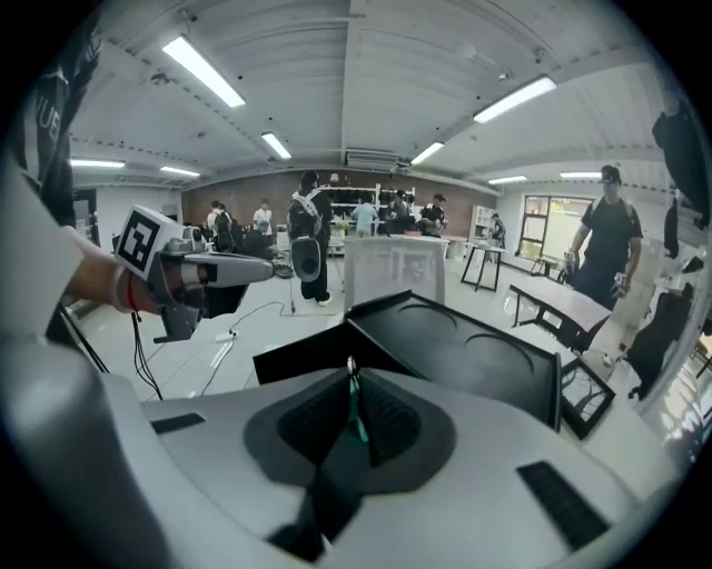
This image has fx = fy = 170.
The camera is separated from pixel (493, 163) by 3.16 m.
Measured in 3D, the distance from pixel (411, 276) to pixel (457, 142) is 4.16 m.
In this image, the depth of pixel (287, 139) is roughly 2.82 m.
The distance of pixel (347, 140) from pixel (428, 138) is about 1.79 m.
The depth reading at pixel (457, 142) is 2.69 m.
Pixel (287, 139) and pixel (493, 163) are 5.20 m apart.
